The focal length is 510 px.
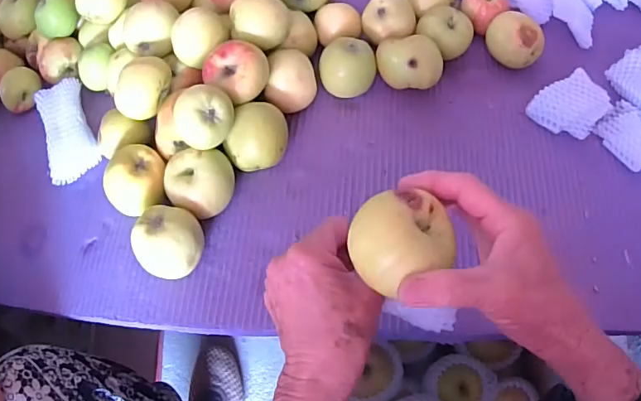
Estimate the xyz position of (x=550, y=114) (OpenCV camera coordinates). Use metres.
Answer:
(0.231, -0.089, 0.476)

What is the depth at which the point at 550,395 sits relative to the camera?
0.316m

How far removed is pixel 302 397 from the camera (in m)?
0.292

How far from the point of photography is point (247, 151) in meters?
0.466

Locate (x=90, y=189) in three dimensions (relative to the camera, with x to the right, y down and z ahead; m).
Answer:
(-0.257, -0.011, 0.526)

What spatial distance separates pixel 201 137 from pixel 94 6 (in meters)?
0.255

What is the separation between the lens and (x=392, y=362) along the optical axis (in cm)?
56.9

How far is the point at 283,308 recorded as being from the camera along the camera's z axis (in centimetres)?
31.6

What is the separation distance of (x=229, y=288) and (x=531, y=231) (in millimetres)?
272

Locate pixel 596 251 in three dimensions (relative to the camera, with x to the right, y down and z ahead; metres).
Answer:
(0.253, 0.048, 0.419)

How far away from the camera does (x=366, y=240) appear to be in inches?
11.44

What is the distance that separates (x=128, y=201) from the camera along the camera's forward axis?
1.511ft

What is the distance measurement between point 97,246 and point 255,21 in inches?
10.74

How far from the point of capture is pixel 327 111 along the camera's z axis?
53.0cm

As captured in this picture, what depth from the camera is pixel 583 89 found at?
1.545ft

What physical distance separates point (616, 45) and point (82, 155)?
652 millimetres
